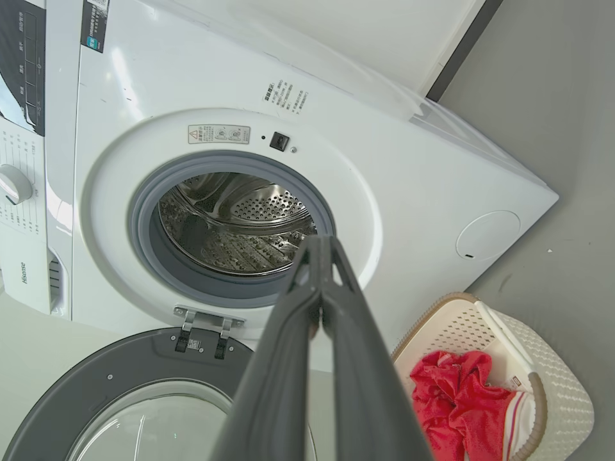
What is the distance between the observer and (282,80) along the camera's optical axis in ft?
1.220

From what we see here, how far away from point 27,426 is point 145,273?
27.9 cm

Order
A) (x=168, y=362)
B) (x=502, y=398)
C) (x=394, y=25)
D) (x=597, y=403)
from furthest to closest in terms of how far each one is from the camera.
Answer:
(x=394, y=25), (x=168, y=362), (x=502, y=398), (x=597, y=403)

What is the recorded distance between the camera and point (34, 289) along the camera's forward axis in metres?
0.580

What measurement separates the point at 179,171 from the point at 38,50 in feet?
0.657

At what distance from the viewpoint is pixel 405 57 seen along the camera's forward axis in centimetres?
90.7

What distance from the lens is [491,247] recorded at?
567 millimetres

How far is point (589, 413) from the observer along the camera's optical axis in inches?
15.28

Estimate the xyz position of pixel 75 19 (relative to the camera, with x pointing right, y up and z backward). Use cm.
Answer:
(-24.6, 22.3, -32.7)

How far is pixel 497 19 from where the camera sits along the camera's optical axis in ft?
2.706

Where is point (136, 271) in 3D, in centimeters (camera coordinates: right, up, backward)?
(-31.3, -7.4, -58.4)

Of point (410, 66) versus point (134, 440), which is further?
point (410, 66)

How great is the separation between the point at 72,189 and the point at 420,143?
1.632 feet

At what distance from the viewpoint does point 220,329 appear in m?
0.665

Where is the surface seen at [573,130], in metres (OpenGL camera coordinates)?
(0.481, 0.181, -0.550)

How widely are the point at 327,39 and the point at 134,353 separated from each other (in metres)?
0.885

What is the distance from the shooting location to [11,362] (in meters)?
0.772

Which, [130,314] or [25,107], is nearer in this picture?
[25,107]

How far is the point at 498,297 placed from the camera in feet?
1.975

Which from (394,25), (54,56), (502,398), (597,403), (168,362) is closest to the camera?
(54,56)

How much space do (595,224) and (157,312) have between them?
791 mm

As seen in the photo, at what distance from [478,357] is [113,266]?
66.5cm

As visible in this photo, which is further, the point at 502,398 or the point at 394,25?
the point at 394,25
